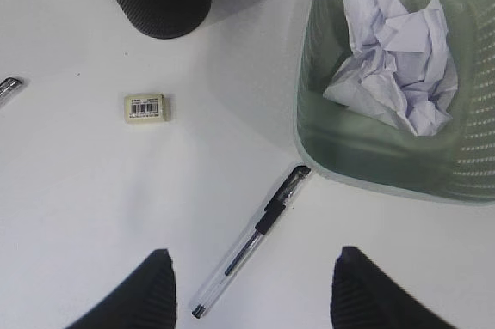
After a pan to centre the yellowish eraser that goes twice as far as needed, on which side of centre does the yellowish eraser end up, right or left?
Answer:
Right.
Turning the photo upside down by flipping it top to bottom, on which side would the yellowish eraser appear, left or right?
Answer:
Left.
